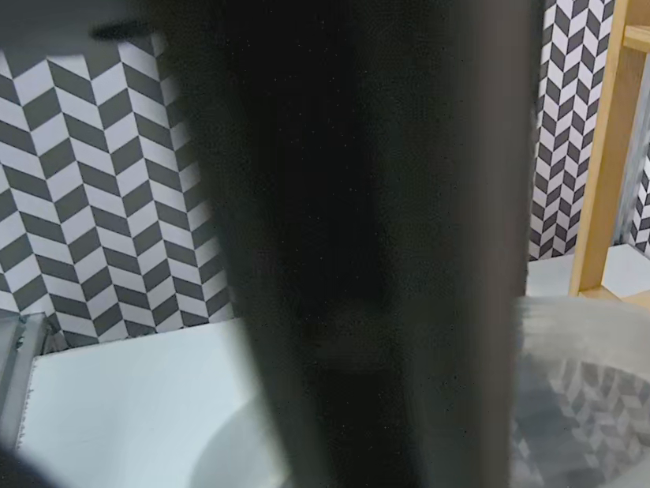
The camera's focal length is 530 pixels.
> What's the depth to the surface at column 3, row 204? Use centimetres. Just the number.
56.2
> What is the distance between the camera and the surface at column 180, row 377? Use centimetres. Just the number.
52.4
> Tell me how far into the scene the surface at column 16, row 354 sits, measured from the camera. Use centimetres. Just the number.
56.1
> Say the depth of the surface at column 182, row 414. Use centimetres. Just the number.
48.2
